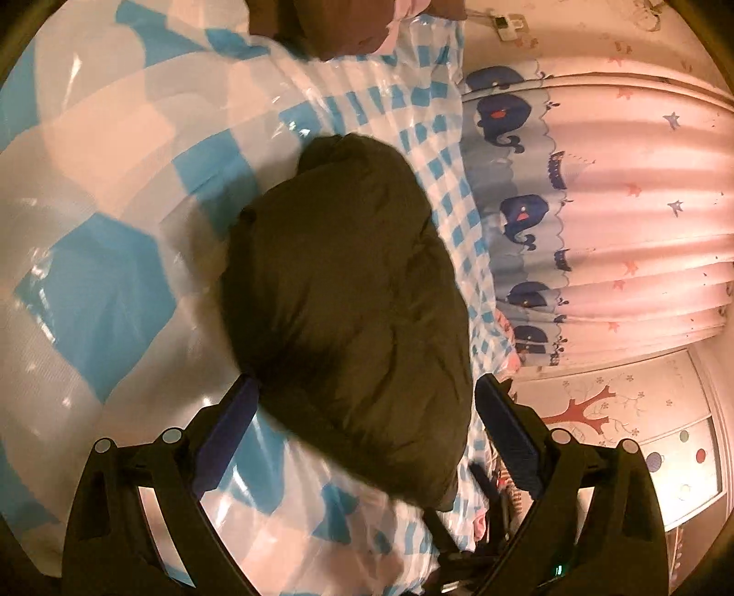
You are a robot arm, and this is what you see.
From where the picture was taken, pixel (551, 287) is about 108 centimetres away.
The range from the camera to pixel (553, 94) is 62 centimetres.
The image puts pixel (558, 165) at a depth of 81 centimetres.
In the real scene, pixel (553, 94) and pixel (490, 417) are separated by 112 centimetres, point to point.
The camera depth at pixel (507, 180) is 93 centimetres.
